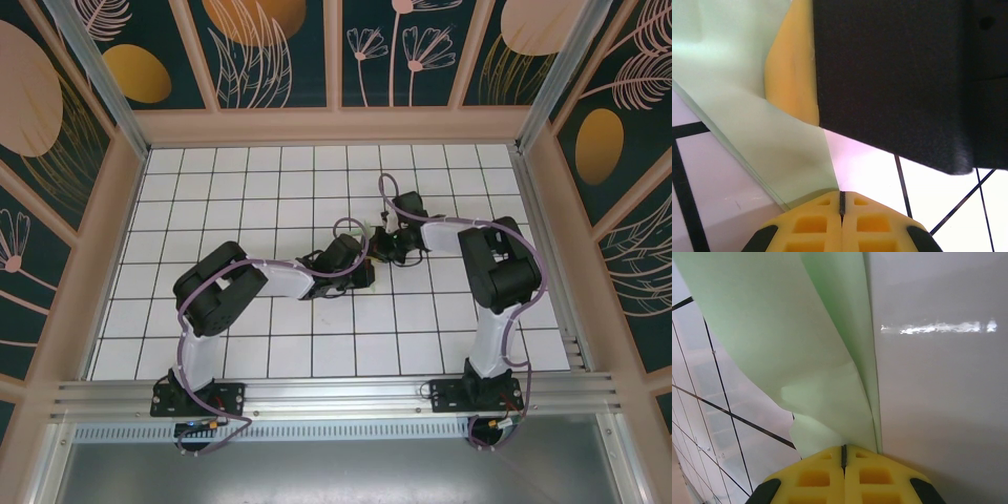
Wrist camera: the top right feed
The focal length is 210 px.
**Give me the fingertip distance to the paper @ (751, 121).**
approximately 0.053 m

